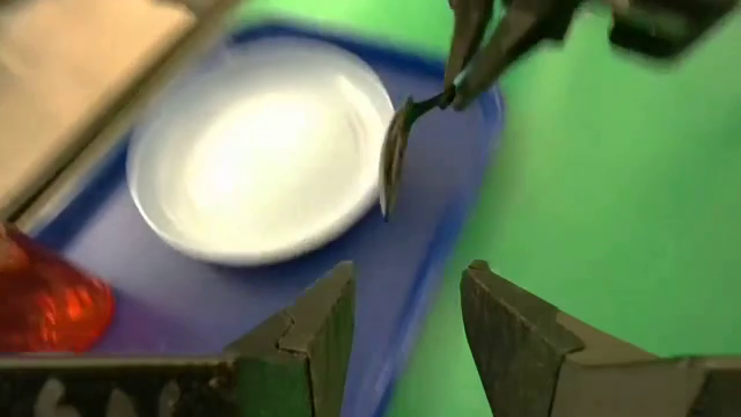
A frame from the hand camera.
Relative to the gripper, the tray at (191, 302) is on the left.
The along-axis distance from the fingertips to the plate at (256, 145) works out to twenty-nine centimetres.
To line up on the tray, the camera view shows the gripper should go down.
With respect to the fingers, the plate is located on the left.
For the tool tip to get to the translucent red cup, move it twenty-five centimetres to the left, eleven centimetres down and fifteen centimetres forward.
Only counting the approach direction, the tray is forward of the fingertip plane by eighteen centimetres.
